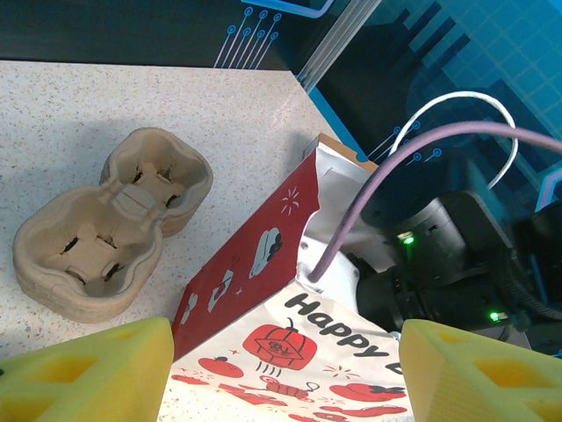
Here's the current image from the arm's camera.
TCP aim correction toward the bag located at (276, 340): left by 0.2 inches; down by 3.8 inches
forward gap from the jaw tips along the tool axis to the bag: 3.4 inches
